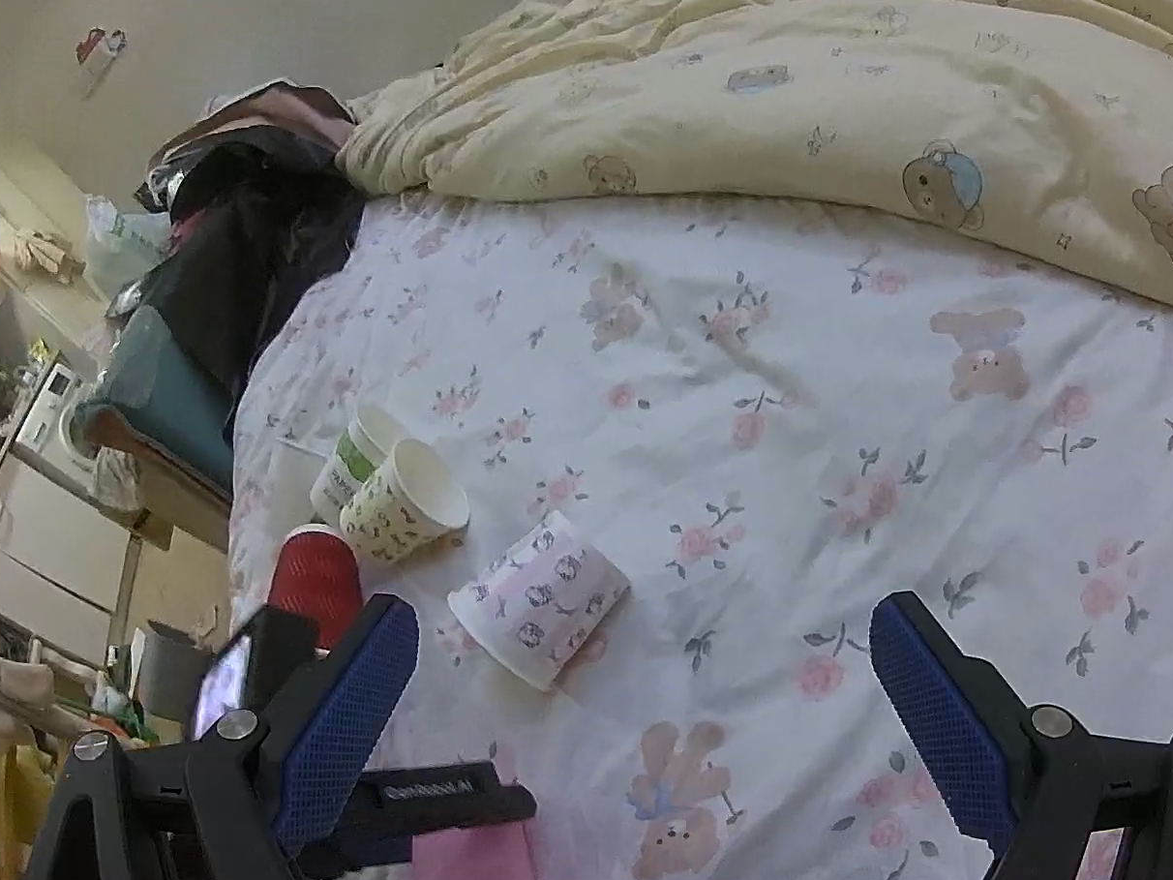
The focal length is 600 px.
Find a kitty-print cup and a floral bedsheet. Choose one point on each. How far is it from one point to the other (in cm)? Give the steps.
Kitty-print cup: at (534, 605), depth ≈ 26.6 cm
Floral bedsheet: at (793, 413), depth ≈ 32.2 cm
Offset across the image ≈ 16.1 cm
Depth offset = 32.2 - 26.6 = 5.6 cm
Straight-line distance = √(offset across the image² + depth offset²) = √(16.1² + 5.6²) = 17.0 cm
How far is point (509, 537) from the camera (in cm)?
37.1
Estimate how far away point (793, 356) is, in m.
0.339
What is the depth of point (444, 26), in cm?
121.7
